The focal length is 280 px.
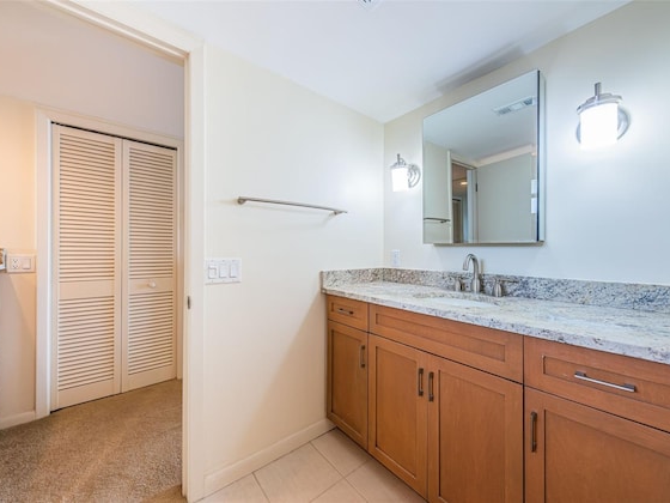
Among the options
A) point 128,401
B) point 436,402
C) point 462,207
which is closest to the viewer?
point 436,402

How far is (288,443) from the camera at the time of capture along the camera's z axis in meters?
1.68

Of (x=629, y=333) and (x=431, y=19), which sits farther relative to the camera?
(x=431, y=19)

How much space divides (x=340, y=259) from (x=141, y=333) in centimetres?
186

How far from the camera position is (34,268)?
2056 millimetres

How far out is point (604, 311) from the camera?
1.09m

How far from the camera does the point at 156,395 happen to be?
234 cm

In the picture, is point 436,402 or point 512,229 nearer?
point 436,402

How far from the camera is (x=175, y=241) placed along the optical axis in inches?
104

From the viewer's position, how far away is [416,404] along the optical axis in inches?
50.5

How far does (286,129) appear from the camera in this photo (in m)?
1.71

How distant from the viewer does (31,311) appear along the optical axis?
206 cm

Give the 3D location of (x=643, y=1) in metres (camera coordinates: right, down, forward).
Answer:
(1.27, -1.02, 1.10)

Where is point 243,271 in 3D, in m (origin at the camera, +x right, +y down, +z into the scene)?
(-0.49, 0.11, 1.55)

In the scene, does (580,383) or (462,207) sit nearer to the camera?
(580,383)

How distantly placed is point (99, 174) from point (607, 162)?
3249 millimetres

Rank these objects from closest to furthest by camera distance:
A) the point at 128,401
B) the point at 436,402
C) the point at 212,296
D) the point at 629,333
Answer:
the point at 629,333 < the point at 436,402 < the point at 212,296 < the point at 128,401

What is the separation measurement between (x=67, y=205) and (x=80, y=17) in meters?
1.53

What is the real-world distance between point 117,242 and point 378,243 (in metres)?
2.11

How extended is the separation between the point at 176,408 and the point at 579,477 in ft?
7.85

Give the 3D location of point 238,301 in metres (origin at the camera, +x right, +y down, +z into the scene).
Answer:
(-0.51, 0.27, 1.53)

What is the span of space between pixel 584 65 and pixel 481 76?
50cm

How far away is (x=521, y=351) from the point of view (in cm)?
93
